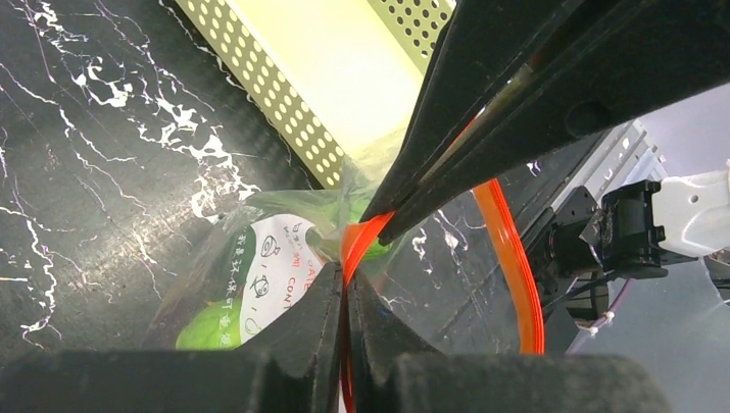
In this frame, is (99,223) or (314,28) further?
(314,28)

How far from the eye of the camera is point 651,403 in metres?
0.03

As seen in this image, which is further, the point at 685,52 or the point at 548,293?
the point at 548,293

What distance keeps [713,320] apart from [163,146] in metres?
0.78

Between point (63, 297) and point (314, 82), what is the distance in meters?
0.29

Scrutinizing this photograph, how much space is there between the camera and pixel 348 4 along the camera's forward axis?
0.49m

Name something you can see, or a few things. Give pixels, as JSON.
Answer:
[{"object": "zip-top bag", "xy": [215, 279]}]

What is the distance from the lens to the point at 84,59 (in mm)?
350

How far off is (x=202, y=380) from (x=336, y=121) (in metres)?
0.42

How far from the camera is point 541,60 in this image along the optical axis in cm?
9.7

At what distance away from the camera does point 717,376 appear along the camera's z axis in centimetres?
63.1

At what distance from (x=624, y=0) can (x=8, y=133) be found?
38.7 cm

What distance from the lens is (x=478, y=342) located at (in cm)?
46.1

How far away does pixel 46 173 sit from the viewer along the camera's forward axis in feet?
1.04

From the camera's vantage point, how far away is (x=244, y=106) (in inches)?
15.91

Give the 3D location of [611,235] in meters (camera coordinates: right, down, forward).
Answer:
(0.243, 0.028, 0.440)

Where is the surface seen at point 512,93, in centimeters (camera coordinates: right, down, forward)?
(3.4, -2.6, 10.4)

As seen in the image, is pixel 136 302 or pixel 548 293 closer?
pixel 136 302
